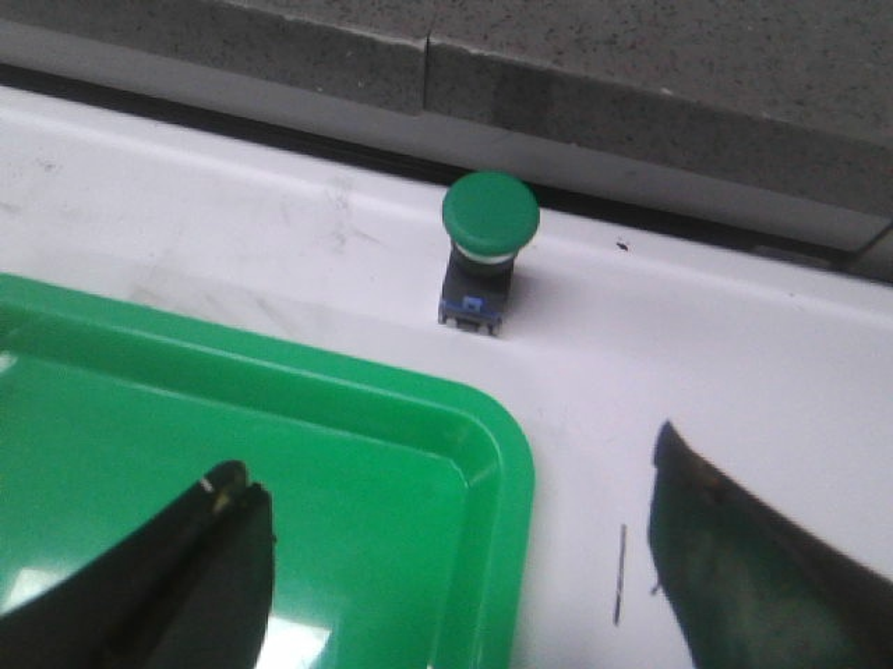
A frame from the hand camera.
Is the robot's tool lined up with the green button near <489, 251>, allowing 2.7 centimeters of error? Reply YES or NO. -> YES
Quick check: fingertips to the green button near <489, 251>, along the approach axis, how far? A rough figure will do. -> 15 centimeters
